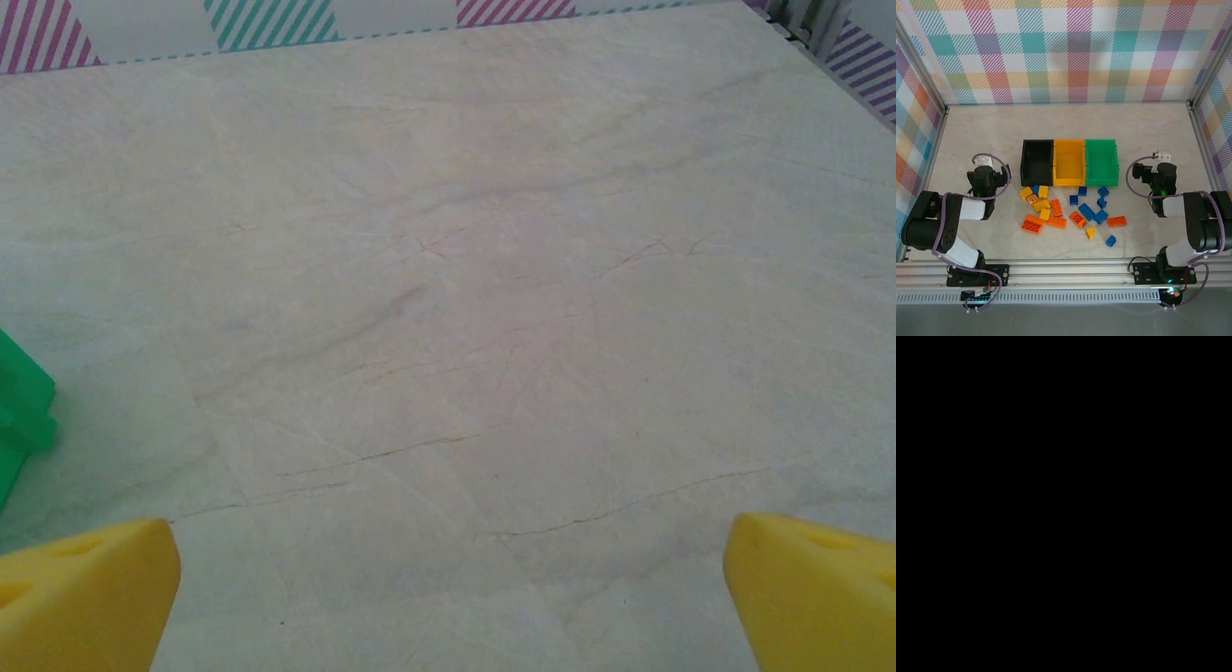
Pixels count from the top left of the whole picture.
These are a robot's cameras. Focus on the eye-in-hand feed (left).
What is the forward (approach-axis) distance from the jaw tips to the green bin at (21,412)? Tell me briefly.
Something like 7.4 centimeters.

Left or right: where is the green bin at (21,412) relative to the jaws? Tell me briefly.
Left, as far as I can tell.

